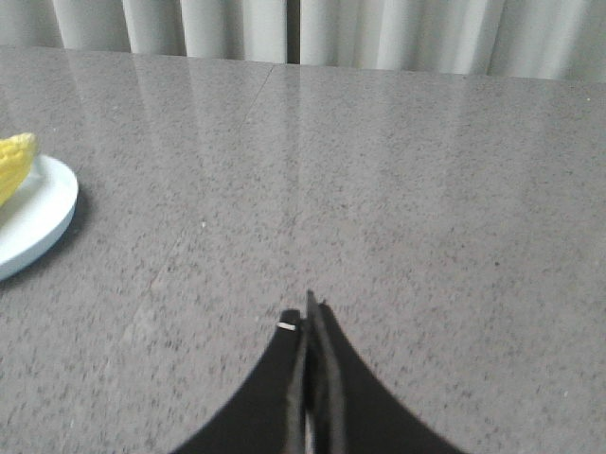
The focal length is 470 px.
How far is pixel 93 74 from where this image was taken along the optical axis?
628mm

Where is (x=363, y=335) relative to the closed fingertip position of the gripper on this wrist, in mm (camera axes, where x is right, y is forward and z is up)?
(35, 163, -40)

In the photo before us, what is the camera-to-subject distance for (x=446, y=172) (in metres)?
0.439

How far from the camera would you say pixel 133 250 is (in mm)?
338

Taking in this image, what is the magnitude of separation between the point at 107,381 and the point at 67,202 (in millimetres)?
168

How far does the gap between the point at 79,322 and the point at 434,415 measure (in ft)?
0.690

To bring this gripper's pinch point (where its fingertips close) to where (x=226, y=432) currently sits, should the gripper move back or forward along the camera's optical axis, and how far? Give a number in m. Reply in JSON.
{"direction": "back", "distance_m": 0.051}

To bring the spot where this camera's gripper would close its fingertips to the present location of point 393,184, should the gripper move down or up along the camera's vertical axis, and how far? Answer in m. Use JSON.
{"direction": "up", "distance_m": 0.060}

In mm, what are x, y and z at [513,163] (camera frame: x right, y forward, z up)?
(207, 455, 51)

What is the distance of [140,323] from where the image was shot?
0.931 ft

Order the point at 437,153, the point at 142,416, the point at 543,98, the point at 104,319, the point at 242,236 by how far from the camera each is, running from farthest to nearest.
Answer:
the point at 543,98 → the point at 437,153 → the point at 242,236 → the point at 104,319 → the point at 142,416

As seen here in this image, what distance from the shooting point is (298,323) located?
10.3 centimetres

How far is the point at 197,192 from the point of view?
1.315 ft

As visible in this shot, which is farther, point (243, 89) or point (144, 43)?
point (144, 43)

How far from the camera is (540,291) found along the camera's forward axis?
31.4 cm

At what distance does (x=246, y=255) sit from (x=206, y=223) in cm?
5.0

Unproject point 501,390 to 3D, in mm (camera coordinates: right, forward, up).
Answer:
(108, 253, -94)

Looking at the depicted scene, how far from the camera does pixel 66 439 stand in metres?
0.226

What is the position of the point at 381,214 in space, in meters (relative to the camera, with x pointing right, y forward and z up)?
(0.066, 0.381, 0.001)

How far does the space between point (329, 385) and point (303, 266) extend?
0.250m

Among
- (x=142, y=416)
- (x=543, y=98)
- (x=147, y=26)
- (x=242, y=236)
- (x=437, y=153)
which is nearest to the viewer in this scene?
(x=142, y=416)

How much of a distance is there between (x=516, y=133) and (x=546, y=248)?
7.84 inches

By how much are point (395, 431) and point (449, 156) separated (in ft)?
1.409

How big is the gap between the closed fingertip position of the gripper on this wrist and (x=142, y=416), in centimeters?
16.1

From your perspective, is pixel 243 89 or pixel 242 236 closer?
pixel 242 236

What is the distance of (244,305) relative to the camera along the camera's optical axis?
0.975ft

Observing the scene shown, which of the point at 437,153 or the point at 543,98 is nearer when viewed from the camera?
the point at 437,153
